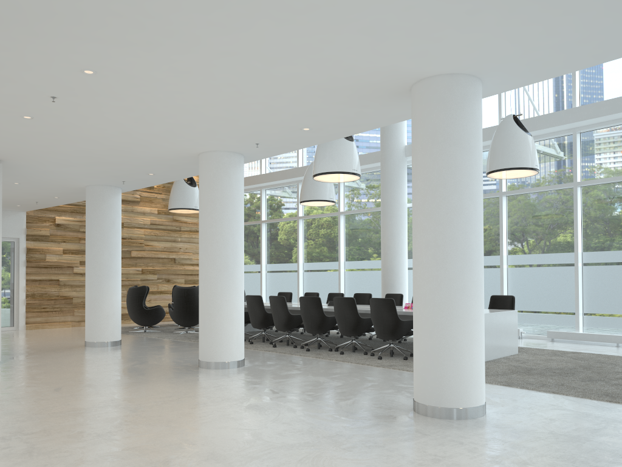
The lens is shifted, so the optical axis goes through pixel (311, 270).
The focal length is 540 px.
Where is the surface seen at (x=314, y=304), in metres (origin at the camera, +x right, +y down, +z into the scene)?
(0.06, 0.59, 9.40)

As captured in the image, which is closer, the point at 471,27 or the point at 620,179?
the point at 471,27

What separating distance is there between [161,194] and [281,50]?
1330 cm

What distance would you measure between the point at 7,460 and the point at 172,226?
1383 cm

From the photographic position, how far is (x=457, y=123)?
15.9ft

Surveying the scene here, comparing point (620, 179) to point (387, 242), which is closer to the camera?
point (620, 179)

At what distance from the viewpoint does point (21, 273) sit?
14046 mm

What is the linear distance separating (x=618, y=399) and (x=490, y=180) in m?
7.63

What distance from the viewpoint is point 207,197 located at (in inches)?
303

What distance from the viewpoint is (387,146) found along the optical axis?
13.2 meters

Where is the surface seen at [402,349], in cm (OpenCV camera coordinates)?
(162, 140, 956)

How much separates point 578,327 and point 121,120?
9214 mm

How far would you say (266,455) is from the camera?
3821mm

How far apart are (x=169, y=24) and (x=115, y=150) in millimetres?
4113

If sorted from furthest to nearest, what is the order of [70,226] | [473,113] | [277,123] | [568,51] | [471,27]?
1. [70,226]
2. [277,123]
3. [473,113]
4. [568,51]
5. [471,27]

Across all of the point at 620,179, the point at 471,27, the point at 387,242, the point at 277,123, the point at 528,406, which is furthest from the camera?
the point at 387,242

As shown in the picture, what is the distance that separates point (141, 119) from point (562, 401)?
550 centimetres

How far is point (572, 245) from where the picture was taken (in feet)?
36.0

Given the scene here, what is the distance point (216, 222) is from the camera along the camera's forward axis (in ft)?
25.1

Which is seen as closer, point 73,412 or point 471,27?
point 471,27

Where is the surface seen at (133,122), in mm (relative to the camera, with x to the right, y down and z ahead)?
(-2078, -1733, 6299)

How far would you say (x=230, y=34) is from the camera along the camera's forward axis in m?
4.08

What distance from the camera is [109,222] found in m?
10.4
